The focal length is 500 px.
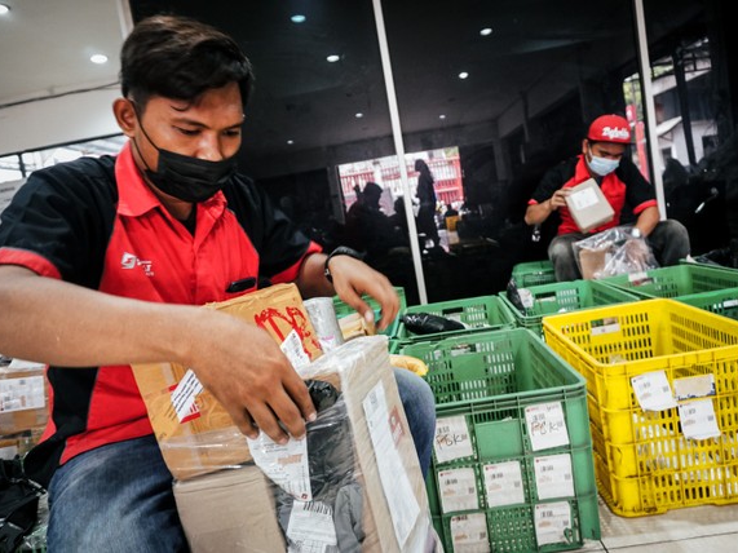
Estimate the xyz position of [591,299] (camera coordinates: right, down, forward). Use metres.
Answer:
(1.13, 0.11, 2.51)

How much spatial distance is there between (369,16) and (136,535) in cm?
357

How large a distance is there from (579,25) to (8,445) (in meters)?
4.06

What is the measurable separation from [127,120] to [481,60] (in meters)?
3.04

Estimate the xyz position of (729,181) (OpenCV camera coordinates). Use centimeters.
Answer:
(259, -68, 354)

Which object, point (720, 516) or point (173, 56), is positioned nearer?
point (173, 56)

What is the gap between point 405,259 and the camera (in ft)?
12.2

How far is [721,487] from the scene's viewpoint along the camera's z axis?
1.50 m

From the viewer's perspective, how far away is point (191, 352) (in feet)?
2.11

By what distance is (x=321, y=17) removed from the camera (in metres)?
3.52

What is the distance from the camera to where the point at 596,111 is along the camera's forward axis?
3.55 metres

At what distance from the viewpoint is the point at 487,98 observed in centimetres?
356

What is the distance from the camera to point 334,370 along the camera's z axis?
2.45ft

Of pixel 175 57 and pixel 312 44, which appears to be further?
pixel 312 44

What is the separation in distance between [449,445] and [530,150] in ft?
9.06

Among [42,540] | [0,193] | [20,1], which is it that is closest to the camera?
[42,540]

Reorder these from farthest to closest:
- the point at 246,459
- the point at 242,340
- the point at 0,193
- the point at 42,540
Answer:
1. the point at 0,193
2. the point at 42,540
3. the point at 246,459
4. the point at 242,340

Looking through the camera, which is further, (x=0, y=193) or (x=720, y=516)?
(x=0, y=193)

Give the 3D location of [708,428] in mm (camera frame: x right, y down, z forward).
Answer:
(993, 443, 1438)

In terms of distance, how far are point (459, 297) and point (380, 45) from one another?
191cm

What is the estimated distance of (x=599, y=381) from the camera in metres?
1.47

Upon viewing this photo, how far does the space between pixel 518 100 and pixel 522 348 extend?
7.78 feet

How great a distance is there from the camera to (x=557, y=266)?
301cm
